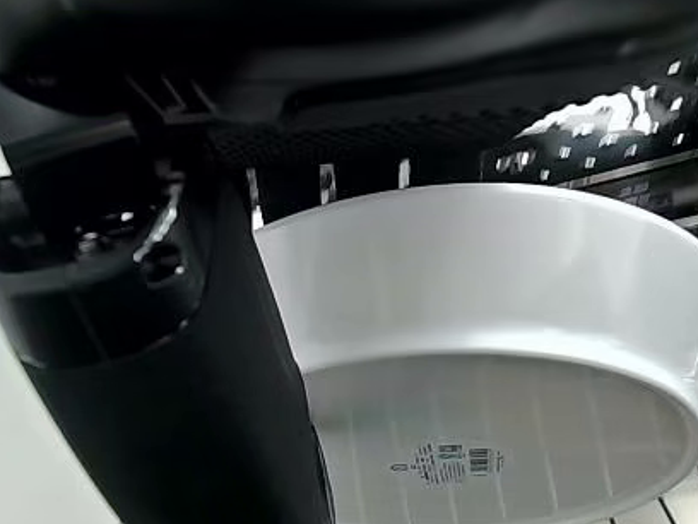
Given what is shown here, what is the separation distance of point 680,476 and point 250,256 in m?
0.176

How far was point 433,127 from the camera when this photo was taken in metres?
0.072

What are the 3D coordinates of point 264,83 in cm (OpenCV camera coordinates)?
(-0.9, -1.9, 5.6)

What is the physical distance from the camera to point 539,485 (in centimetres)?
19.5

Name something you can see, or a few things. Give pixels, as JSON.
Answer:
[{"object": "white bowl", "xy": [505, 372]}]

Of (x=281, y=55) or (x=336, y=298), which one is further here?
(x=336, y=298)

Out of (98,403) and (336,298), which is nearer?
(98,403)

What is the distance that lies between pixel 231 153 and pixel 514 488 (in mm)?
179

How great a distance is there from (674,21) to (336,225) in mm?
74

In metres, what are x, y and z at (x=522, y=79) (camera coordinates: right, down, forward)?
(0.019, -0.020, 0.061)

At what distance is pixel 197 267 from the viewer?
0.059m

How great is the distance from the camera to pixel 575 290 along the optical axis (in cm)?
11.5

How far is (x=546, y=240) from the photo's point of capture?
11.3cm

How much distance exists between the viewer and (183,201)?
5.9cm

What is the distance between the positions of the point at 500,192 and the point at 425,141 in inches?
1.48

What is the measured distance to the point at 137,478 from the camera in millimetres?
66

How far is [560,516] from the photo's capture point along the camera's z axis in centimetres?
20.3

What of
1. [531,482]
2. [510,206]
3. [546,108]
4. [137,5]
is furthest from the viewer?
[531,482]
